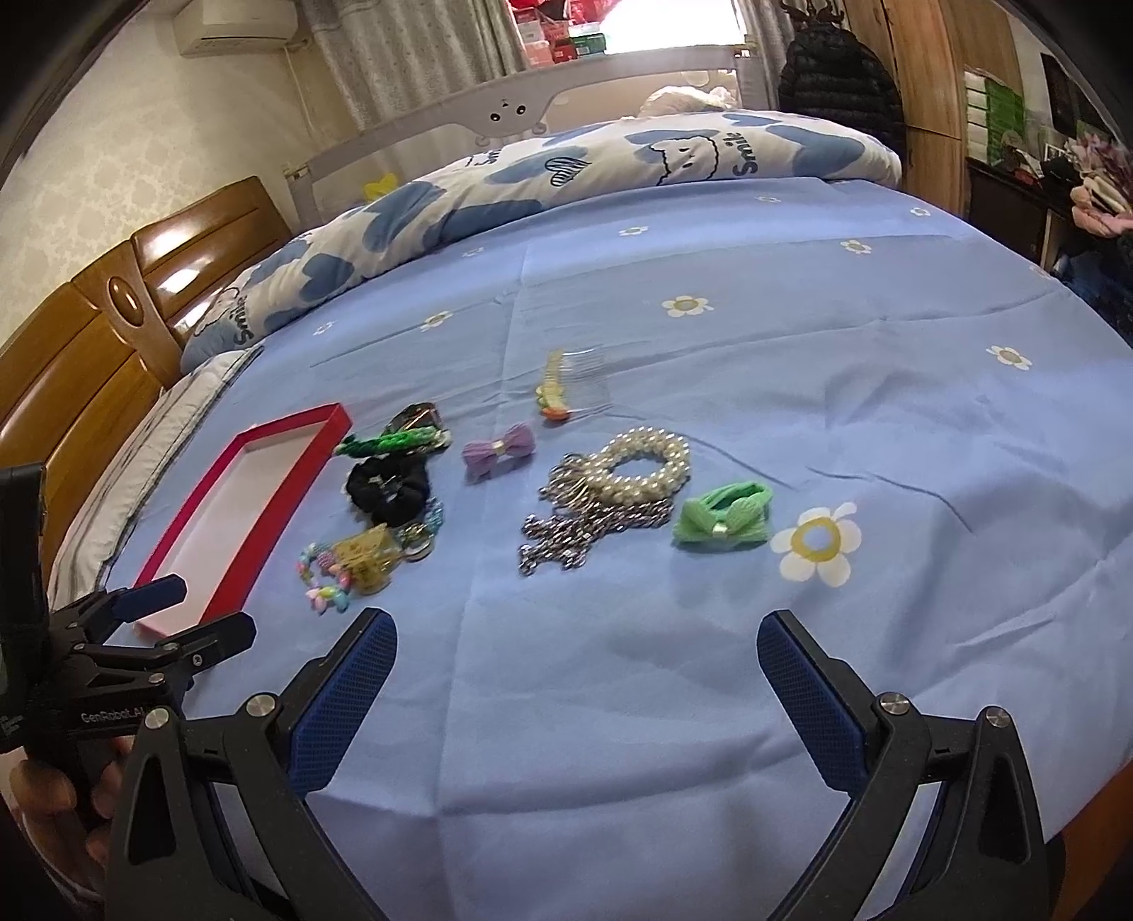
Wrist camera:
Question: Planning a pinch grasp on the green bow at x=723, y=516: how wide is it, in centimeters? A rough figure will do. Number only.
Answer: 3

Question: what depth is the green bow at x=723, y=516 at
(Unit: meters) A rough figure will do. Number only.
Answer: 0.21

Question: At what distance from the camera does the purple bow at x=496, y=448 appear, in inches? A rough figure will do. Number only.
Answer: 12

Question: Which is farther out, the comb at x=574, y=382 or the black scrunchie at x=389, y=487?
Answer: comb

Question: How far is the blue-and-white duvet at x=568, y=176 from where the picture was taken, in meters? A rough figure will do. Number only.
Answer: 0.78

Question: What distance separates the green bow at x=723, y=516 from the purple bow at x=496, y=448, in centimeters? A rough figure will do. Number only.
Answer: 16

